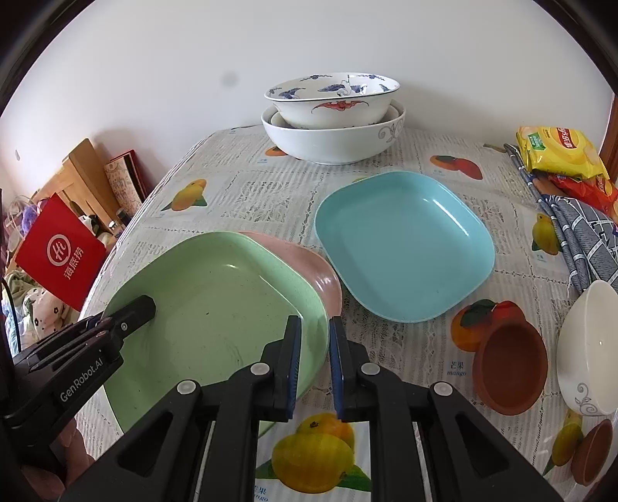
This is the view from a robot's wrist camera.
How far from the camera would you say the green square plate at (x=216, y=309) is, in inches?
6.1 in
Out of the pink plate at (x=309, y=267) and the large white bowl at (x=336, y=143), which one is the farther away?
the large white bowl
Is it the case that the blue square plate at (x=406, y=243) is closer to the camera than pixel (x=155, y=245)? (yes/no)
yes
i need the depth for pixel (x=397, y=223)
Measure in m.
0.216 m
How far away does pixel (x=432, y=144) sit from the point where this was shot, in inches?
12.4 in
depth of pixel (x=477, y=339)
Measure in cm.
15.0 cm
